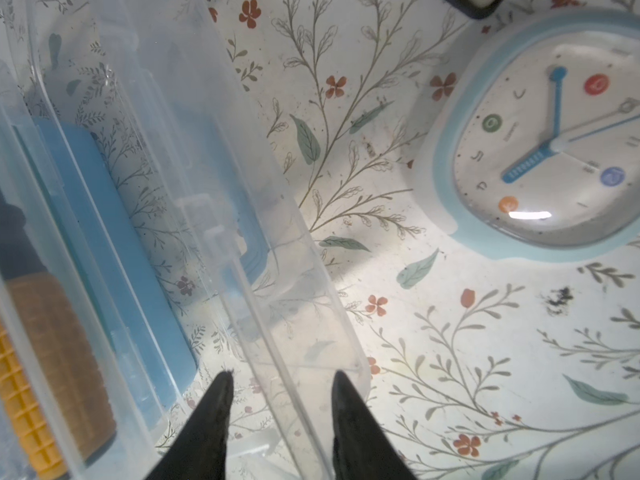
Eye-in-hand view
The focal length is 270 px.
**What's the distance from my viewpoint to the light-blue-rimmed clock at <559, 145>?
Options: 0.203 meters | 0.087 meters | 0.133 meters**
0.133 meters

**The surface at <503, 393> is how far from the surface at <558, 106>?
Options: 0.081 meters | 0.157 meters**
0.157 meters

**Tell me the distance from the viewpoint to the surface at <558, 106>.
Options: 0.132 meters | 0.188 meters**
0.132 meters

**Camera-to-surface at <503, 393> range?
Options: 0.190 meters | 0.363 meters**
0.190 meters

